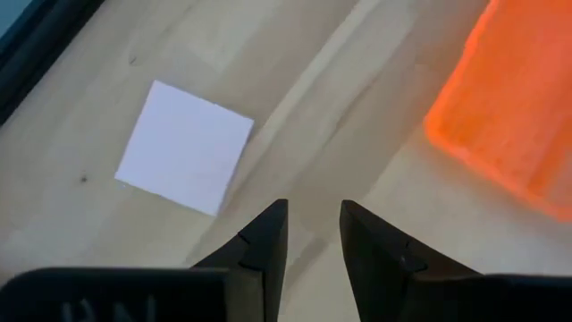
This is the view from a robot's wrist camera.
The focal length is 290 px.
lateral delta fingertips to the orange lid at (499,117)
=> right by 15.3 centimeters
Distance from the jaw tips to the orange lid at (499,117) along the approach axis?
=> about 12.6 centimeters
